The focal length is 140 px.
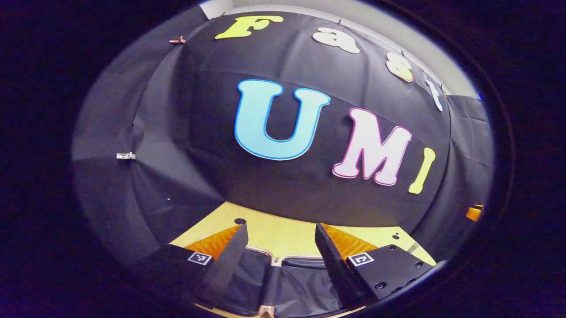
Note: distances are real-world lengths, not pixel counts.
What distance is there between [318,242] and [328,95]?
49.5 cm

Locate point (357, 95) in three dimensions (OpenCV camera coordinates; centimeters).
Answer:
(28.3, -28.0, 42.2)

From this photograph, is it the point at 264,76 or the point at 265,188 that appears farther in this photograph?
the point at 265,188

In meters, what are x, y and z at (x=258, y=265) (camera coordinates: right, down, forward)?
(-0.066, 0.324, 0.284)

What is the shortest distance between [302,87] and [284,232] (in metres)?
0.659

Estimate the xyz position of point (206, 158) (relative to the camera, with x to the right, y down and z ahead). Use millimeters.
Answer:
(-339, -15, 565)

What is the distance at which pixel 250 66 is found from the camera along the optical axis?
42.6 centimetres

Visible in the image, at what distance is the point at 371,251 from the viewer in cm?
6.4

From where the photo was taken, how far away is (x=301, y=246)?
0.460 meters

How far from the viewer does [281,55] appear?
41.5 cm

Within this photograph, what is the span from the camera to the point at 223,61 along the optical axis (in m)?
0.406

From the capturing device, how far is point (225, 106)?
1.547 feet

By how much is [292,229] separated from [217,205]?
0.411m

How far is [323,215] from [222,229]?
448 millimetres

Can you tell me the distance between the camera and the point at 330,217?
596 millimetres

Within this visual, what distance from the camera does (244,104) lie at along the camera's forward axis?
459 millimetres

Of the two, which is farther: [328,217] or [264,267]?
[328,217]

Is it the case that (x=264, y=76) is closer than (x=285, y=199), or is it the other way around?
(x=264, y=76)

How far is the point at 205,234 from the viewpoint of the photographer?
0.405m

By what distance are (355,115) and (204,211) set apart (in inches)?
33.59

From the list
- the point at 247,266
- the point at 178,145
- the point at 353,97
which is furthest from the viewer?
the point at 178,145

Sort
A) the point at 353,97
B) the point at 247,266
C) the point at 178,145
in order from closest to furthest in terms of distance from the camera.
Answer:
the point at 247,266 < the point at 353,97 < the point at 178,145

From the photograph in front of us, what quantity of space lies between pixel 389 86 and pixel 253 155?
2.218 ft
